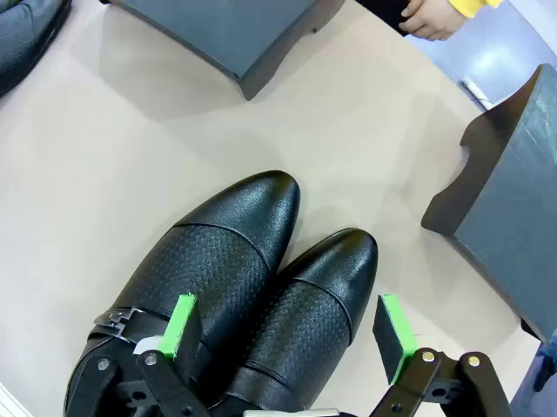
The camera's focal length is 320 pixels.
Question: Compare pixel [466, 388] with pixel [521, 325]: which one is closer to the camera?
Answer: Pixel [466, 388]

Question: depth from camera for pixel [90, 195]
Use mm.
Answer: 243 mm

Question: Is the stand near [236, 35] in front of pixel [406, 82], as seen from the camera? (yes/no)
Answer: Yes

